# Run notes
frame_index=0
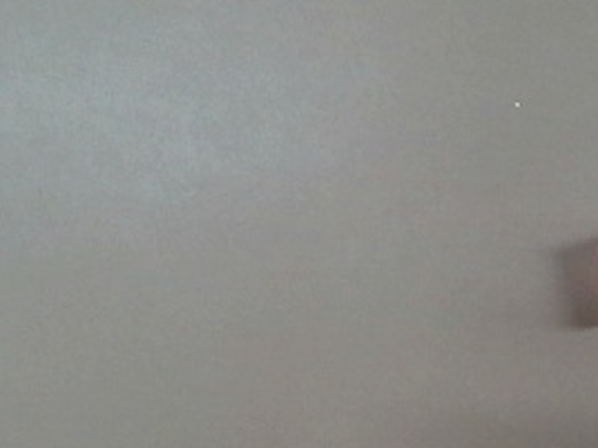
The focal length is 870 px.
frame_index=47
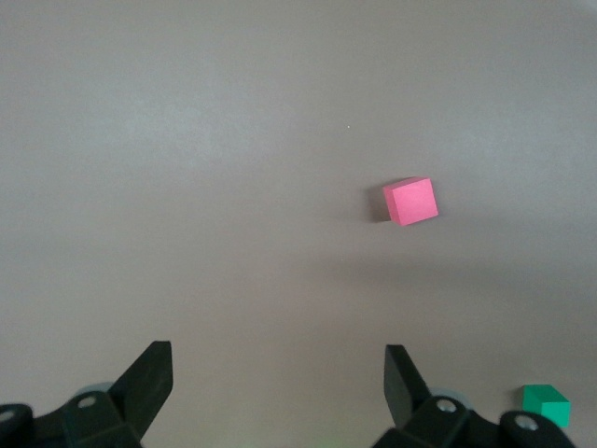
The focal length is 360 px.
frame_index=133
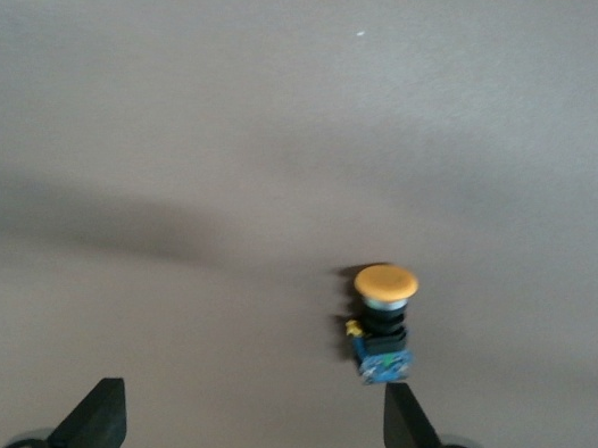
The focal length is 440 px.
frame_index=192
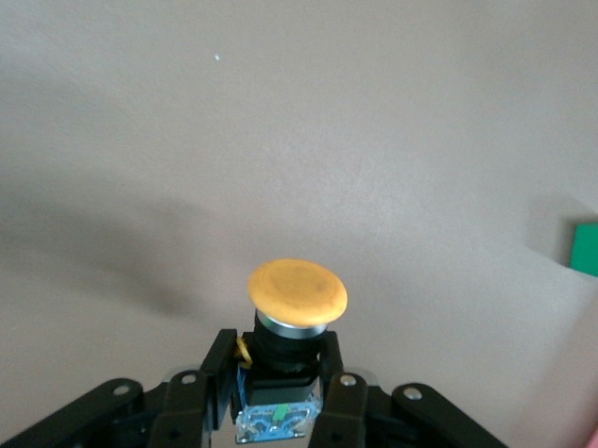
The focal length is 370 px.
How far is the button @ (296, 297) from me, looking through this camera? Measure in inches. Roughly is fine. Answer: ~5 inches.
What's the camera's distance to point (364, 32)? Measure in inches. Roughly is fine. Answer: ~11 inches.
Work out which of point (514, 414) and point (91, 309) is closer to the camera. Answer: Point (91, 309).
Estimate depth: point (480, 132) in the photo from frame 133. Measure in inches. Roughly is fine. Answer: ~11 inches.
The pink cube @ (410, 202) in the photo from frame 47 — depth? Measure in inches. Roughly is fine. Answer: ~22 inches.
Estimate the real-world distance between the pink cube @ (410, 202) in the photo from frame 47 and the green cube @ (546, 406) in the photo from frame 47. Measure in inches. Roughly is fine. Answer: ~17 inches.
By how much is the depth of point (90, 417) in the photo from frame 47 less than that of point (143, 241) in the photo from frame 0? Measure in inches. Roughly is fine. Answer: 21 inches.
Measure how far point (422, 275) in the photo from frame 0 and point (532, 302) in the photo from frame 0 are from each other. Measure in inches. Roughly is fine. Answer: ~3 inches.
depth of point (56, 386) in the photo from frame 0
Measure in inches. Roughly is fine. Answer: ~25 inches.
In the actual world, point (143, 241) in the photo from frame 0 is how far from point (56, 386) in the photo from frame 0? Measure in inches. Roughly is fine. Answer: ~5 inches.
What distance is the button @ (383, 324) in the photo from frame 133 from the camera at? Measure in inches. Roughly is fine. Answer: ~11 inches.
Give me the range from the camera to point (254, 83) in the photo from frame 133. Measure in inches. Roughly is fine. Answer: ~10 inches.
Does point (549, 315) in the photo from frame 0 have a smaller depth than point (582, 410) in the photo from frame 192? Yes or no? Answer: No.
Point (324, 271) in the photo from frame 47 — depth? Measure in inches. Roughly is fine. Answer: ~25 inches.
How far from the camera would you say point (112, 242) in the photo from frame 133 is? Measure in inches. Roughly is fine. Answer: ~10 inches.
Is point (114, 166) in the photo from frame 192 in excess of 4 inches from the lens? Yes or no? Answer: Yes.
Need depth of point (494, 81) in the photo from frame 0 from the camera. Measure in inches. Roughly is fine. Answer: ~24 inches.
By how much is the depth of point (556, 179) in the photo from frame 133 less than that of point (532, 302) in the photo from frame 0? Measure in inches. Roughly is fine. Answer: 11 inches.
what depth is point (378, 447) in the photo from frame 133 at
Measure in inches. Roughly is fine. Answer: ~14 inches.
